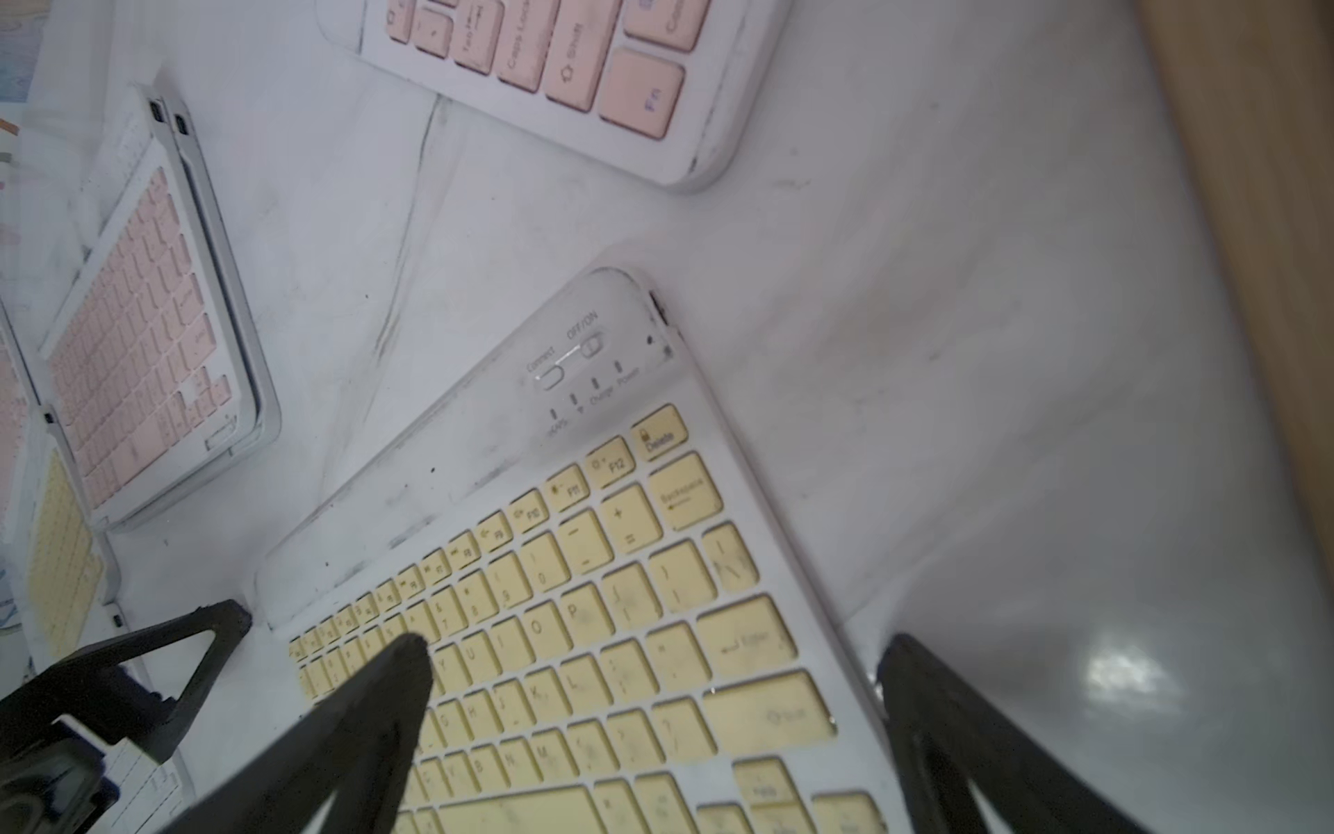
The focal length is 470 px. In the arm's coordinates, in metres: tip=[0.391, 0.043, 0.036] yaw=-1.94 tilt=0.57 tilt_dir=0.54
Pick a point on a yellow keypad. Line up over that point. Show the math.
Yellow keypad: at (608, 464)
Going straight down, the gripper lands at: (699, 606)
Error right in the picture ≈ -0.027 m
Error up in the picture ≈ 0.030 m
Picture right, in the arm's axes = (cos(yaw), sin(yaw)) = (cos(-1.94), sin(-1.94)) = (-0.361, -0.933)
Picture up, in the arm's axes = (-sin(yaw), cos(yaw)) = (0.933, -0.361)
Move = error right × picture right + error up × picture up = -0.027 × (-0.361, -0.933) + 0.030 × (0.933, -0.361) = (0.038, 0.014) m
Goal = tip + move = (0.391, 0.043) + (0.038, 0.014) = (0.429, 0.057) m
Length of the move = √(0.038² + 0.014²) = 0.040 m
Lined up before moving (within 0.02 m)? 0.040 ≥ 0.02, so no
